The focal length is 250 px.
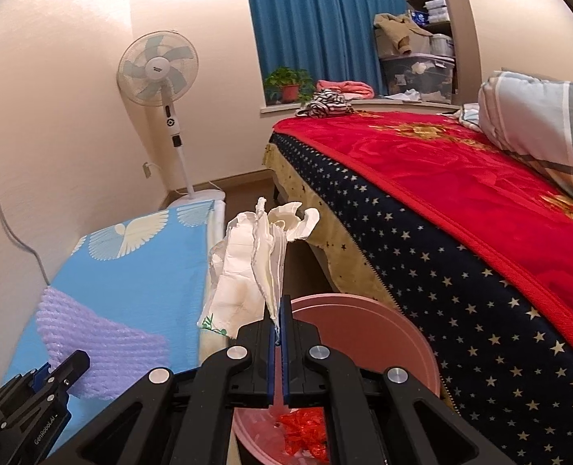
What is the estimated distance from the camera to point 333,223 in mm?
495

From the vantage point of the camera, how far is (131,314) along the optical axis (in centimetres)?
33.0

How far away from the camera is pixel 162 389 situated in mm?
57

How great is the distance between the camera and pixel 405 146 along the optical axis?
1.475 ft

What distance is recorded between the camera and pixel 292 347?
0.09 m

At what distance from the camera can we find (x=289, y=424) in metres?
0.35

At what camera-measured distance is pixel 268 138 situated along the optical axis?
162.2cm

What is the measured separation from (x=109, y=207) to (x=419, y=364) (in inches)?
41.97

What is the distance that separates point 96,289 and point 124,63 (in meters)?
1.19

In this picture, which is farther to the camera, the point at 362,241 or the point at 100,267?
the point at 100,267

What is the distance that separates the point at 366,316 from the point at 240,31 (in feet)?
5.58

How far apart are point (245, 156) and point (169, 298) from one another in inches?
56.03

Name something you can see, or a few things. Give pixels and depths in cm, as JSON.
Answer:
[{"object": "pink bin", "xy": [408, 343], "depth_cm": 27.9}, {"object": "bed", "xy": [461, 229], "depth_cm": 21.2}]

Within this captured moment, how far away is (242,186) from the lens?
1655 millimetres

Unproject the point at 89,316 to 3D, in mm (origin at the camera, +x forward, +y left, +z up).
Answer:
(169, 181, -76)

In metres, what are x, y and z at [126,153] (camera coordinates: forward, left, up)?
(1.024, 0.791, 0.408)

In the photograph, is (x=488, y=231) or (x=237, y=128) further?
(x=237, y=128)

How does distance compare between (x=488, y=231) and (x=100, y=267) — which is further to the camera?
(x=100, y=267)
